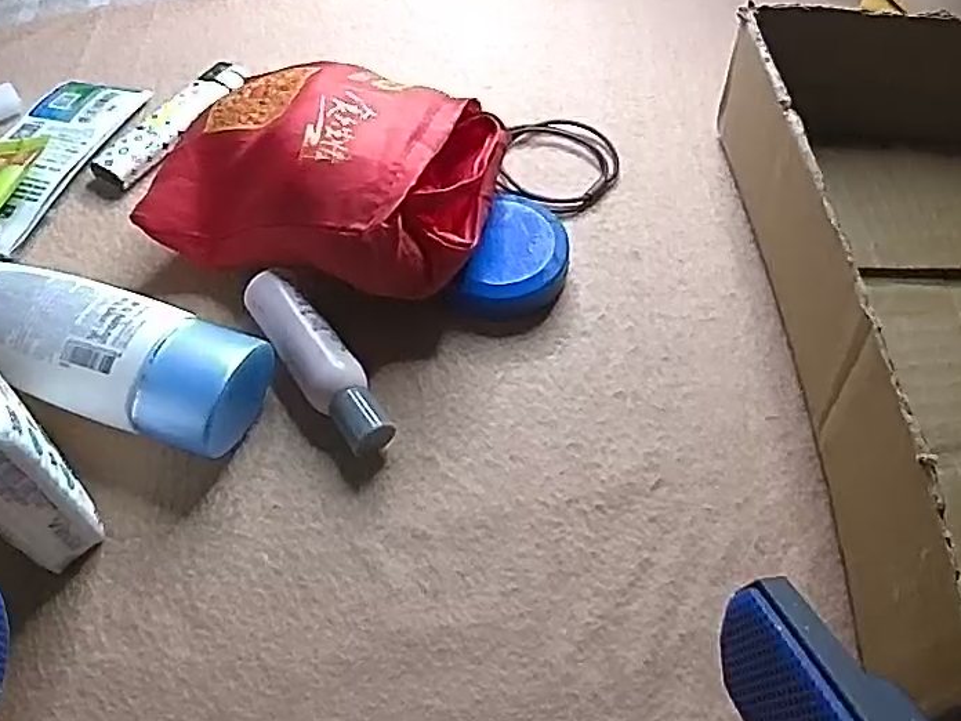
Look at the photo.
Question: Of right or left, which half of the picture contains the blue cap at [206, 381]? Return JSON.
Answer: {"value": "left"}

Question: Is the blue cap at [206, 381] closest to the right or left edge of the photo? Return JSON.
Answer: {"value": "left"}

